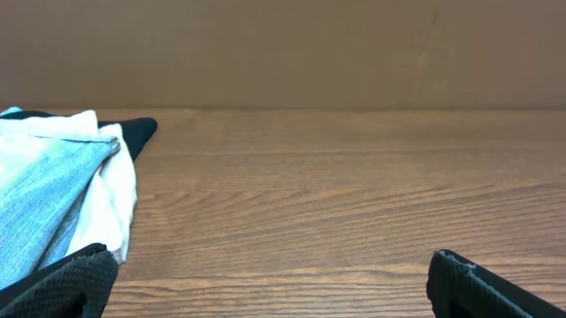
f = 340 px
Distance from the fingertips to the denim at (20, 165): 0.326 metres.
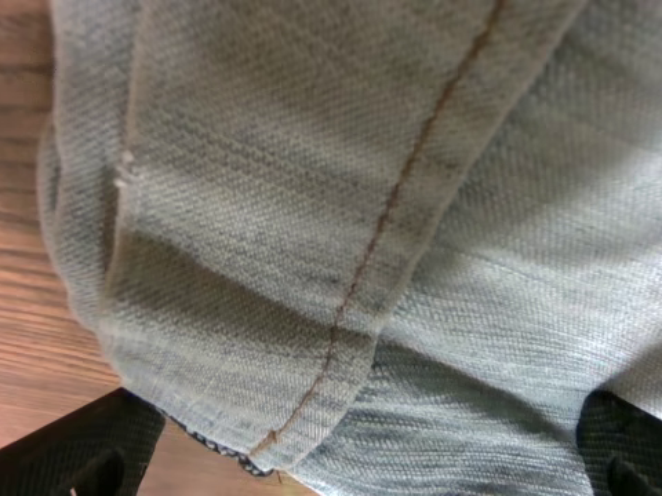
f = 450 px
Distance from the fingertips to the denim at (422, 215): 0.050 metres.
